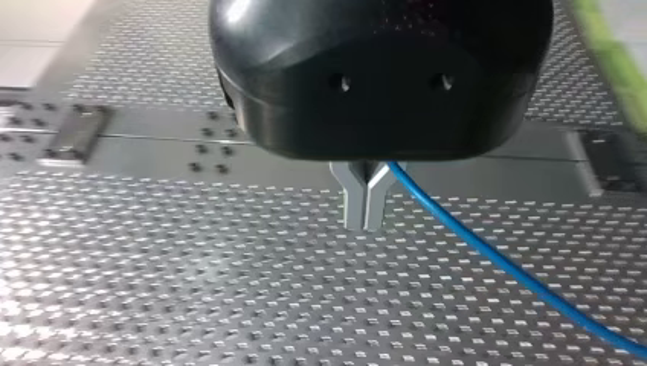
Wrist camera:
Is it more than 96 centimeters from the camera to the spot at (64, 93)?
No
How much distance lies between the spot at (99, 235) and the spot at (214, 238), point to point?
11.6 centimeters
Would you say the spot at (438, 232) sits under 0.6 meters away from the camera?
Yes
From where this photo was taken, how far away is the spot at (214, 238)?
46.7 centimeters
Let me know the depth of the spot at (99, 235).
47.0 centimeters
